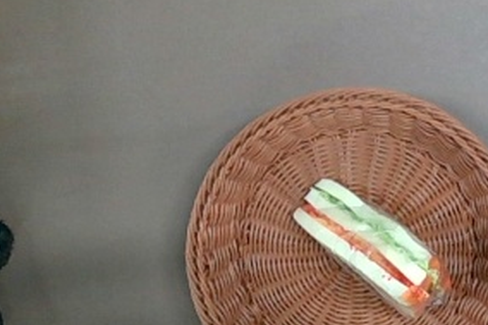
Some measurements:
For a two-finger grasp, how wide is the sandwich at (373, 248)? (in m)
approx. 0.051 meters

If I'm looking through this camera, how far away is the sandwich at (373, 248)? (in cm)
approx. 53.0 centimeters

